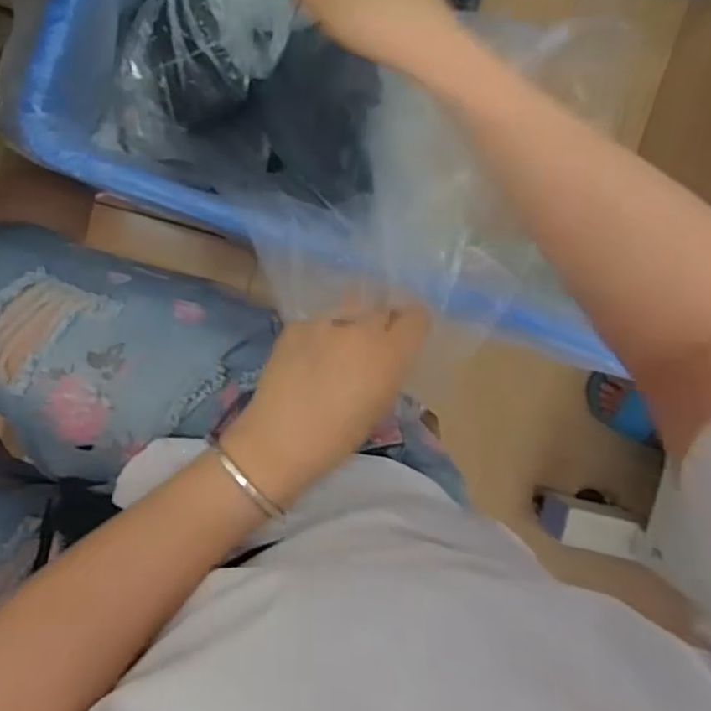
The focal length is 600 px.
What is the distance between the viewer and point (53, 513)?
47.8 centimetres

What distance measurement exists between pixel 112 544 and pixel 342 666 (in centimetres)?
13.7

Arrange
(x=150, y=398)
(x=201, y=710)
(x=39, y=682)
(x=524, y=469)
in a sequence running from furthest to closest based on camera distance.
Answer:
1. (x=524, y=469)
2. (x=150, y=398)
3. (x=39, y=682)
4. (x=201, y=710)

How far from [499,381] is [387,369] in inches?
35.30

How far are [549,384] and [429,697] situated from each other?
1022 mm

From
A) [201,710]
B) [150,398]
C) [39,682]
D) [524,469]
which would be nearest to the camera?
[201,710]

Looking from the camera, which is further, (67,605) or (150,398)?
(150,398)

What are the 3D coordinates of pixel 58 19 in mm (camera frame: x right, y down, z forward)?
(-212, -239, 366)

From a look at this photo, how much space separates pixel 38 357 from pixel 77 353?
0.099 feet

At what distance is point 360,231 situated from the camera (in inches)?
18.13

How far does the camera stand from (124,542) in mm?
311

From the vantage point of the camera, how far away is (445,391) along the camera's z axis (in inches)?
50.34

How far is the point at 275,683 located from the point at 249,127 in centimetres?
47.2

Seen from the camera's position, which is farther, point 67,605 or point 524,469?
point 524,469

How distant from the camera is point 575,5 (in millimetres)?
644

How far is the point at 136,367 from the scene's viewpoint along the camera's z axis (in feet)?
1.417

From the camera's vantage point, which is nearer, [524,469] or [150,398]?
[150,398]

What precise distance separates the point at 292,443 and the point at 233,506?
44 millimetres

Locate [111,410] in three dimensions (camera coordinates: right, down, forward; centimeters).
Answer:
(-18.2, 3.8, 43.5)

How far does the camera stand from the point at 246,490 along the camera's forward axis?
13.14 inches

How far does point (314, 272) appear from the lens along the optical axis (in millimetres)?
433

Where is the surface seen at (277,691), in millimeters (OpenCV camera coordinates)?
(-31, 115, 239)

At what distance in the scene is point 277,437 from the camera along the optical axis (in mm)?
340
